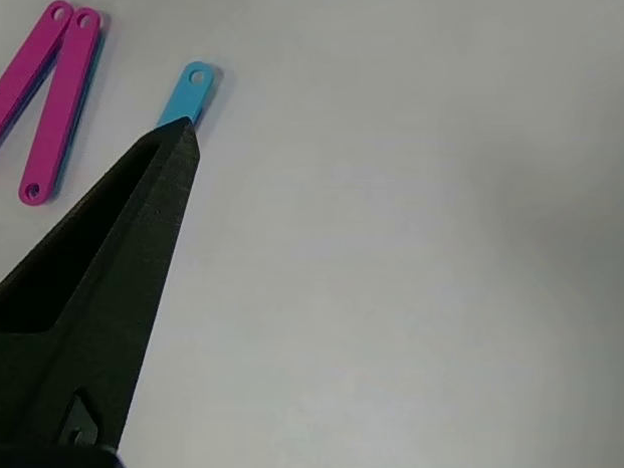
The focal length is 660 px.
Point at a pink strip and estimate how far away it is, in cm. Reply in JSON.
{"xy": [75, 58], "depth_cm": 40.9}
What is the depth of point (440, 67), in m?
0.39
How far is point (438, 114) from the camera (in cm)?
37.9
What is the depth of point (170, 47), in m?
0.41
